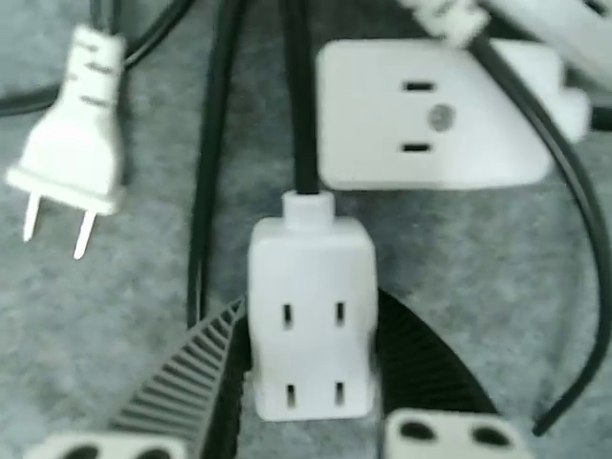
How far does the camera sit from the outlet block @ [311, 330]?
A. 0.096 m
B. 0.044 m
A
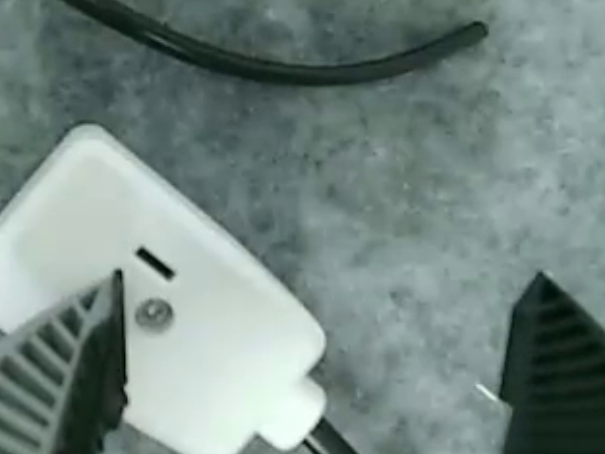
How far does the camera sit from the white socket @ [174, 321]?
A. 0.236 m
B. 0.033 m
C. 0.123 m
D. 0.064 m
C
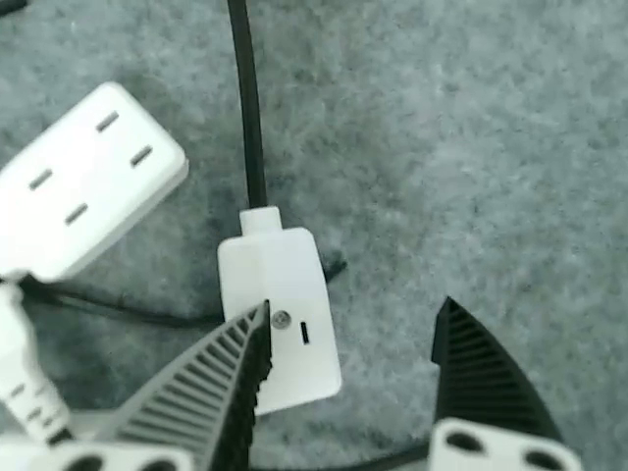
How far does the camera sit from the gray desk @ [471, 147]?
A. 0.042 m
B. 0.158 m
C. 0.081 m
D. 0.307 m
B
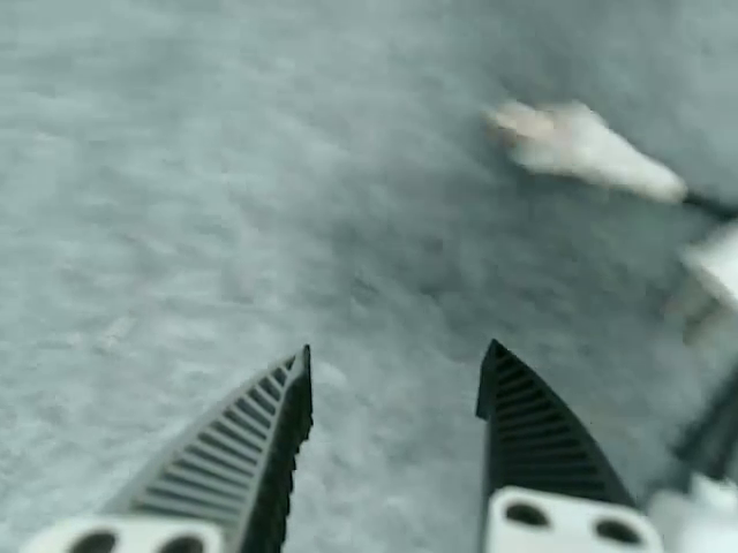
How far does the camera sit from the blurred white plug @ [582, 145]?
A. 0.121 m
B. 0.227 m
A
